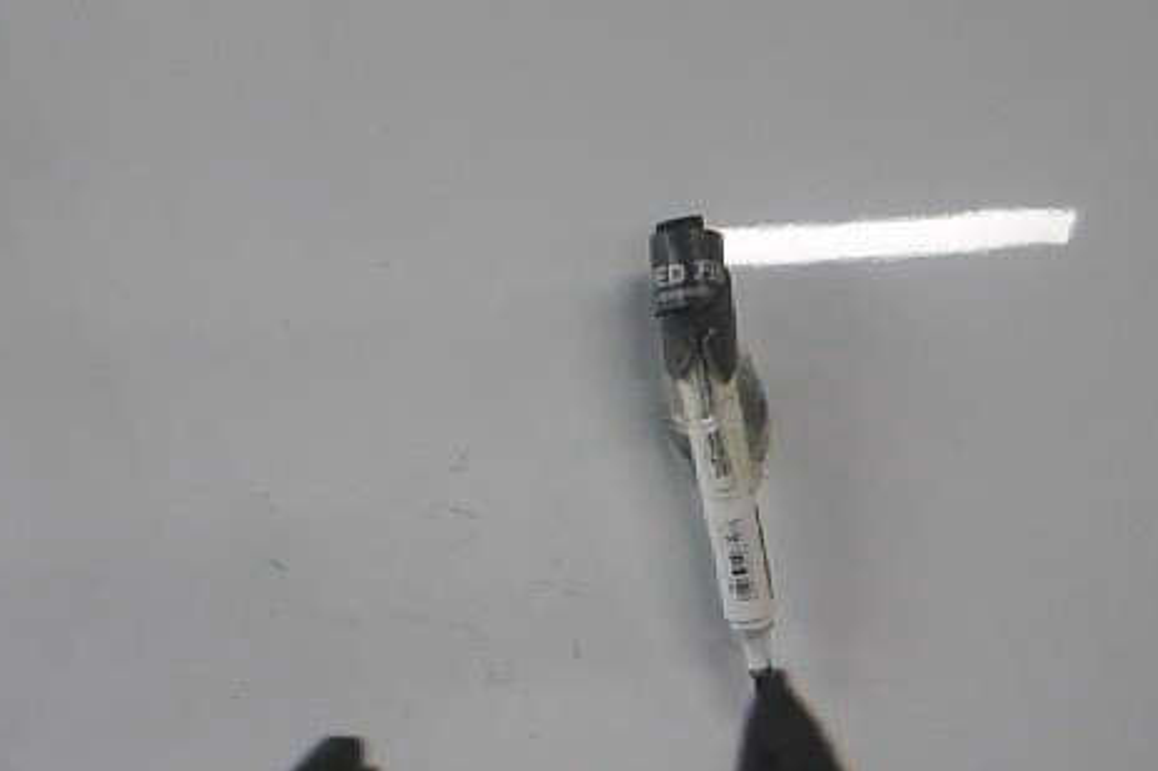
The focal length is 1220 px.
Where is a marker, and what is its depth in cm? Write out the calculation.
Location: (705, 363)
Endpoints: (687, 451), (763, 436)
Span in the image = √((763 − 687)² + (451 − 436)²) = 77 px
Real span ≈ 2.2 cm
Depth = focal length × real span / span in the image = 1220 × 2.2 / 77 = 34.9 cm
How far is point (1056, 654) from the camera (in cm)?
36.9
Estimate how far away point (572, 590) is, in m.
0.364
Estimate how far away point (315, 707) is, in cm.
37.0
